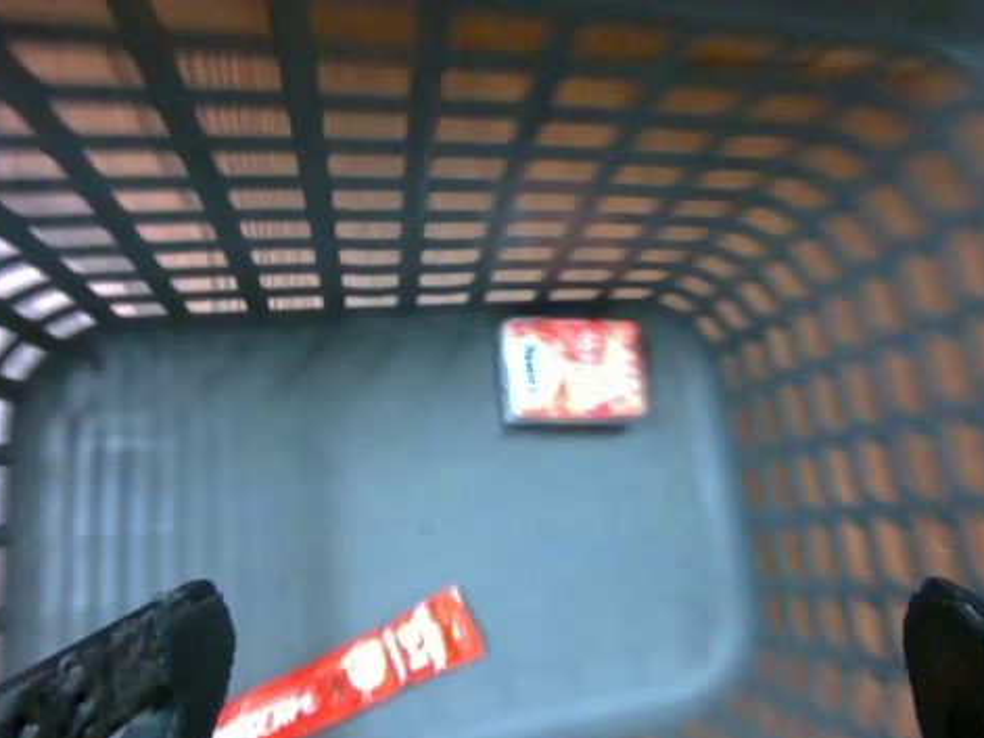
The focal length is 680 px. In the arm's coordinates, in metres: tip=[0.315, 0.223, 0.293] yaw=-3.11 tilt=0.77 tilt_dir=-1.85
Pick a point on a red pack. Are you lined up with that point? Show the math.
Red pack: pixel (429, 640)
Going straight down, the gripper lands at: (424, 579)
Offset right in the image: about 0.003 m
Offset up in the image: about -0.029 m
Image right, in the arm's axes = (cos(yaw), sin(yaw)) = (cos(-3.11), sin(-3.11)) = (-1.000, -0.032)
Image up, in the arm's axes = (-sin(yaw), cos(yaw)) = (0.032, -1.000)
Move = offset right * image right + offset up * image up = 0.003 * (-1.000, -0.032) + (-0.029) * (0.032, -1.000) = (-0.004, 0.029) m
Goal = tip + move = (0.315, 0.223) + (-0.004, 0.029) = (0.311, 0.252) m
Distance to move = sqrt((-0.004)^2 + 0.029^2) = 0.029 m
Lined up (within 0.02 m)? 0.029 >= 0.02, so no
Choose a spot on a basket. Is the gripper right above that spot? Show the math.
Basket: pixel (205, 400)
Going straight down, the gripper lands at: (424, 579)
Offset right in the image: about -0.114 m
Offset up in the image: about 0.086 m
Image right, in the arm's axes = (cos(yaw), sin(yaw)) = (cos(-3.11), sin(-3.11)) = (-1.000, -0.032)
Image up, in the arm's axes = (-sin(yaw), cos(yaw)) = (0.032, -1.000)
Move = offset right * image right + offset up * image up = -0.114 * (-1.000, -0.032) + 0.086 * (0.032, -1.000) = (0.117, -0.082) m
Goal = tip + move = (0.315, 0.223) + (0.117, -0.082) = (0.432, 0.141) m
Distance to move = sqrt(0.117^2 + (-0.082)^2) = 0.143 m
Lined up (within 0.02 m)? 0.143 >= 0.02, so no
